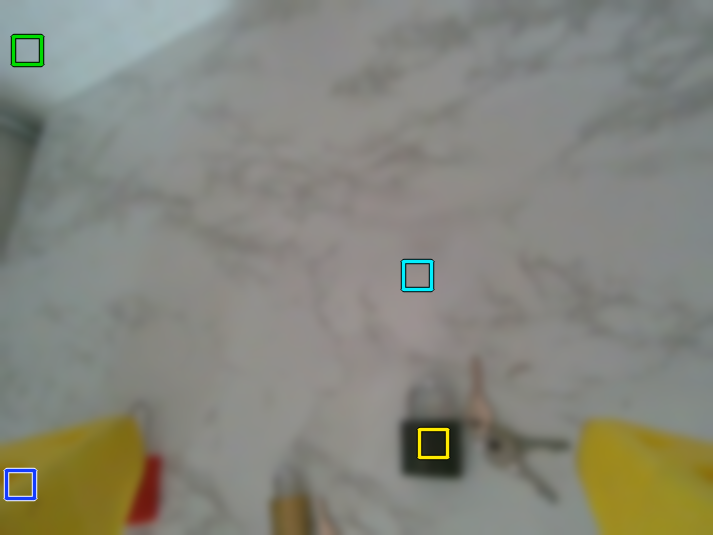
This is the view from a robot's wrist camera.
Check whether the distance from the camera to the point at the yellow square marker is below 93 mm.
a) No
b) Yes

a

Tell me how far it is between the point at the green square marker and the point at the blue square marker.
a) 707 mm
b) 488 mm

a

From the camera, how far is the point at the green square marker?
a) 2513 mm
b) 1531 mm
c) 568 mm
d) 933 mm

c

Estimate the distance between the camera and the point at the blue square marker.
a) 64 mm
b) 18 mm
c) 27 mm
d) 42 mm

a

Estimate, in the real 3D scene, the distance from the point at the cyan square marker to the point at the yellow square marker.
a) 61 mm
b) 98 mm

b

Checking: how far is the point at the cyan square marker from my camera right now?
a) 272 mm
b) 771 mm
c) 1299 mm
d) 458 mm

a

